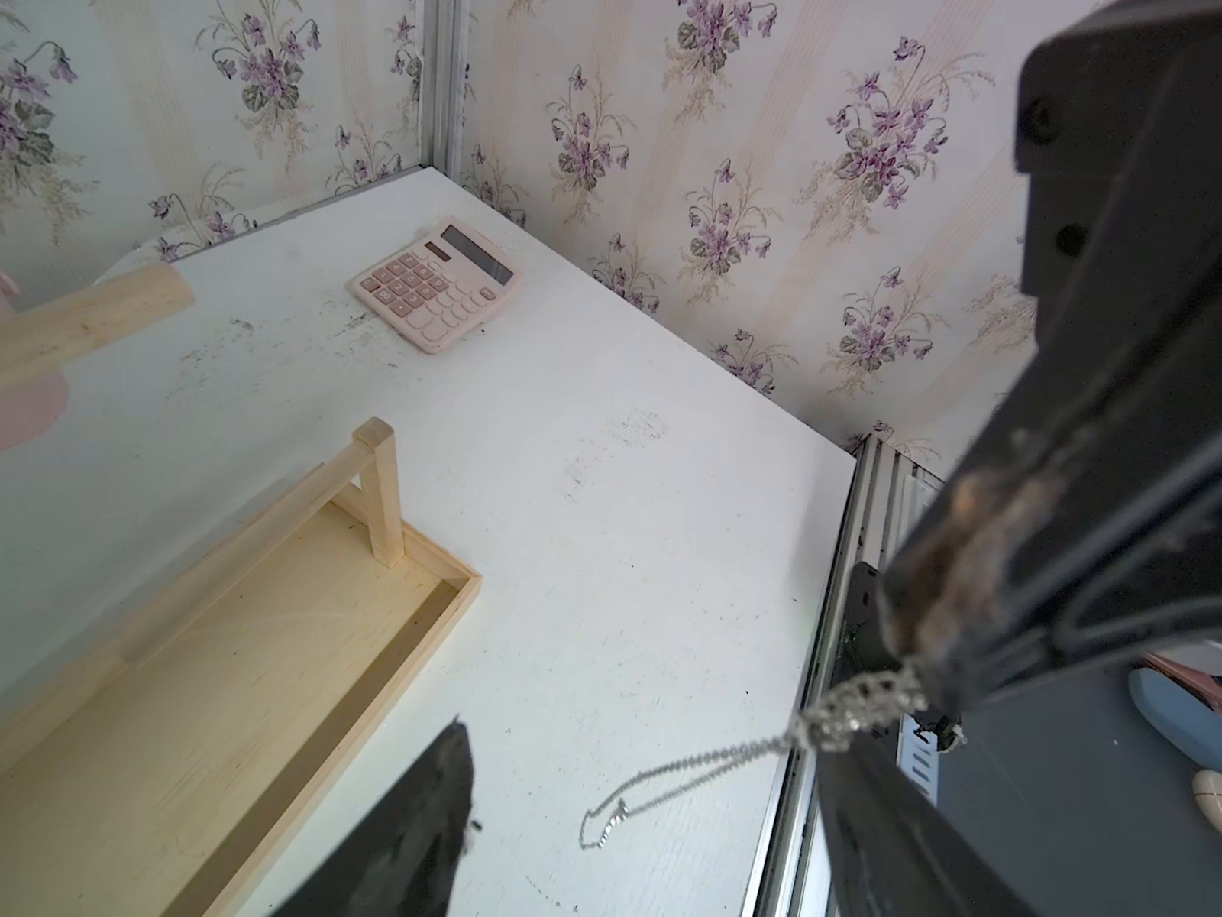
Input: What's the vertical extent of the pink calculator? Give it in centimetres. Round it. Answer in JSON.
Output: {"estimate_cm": 4}
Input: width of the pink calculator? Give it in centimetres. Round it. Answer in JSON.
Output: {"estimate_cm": 15}
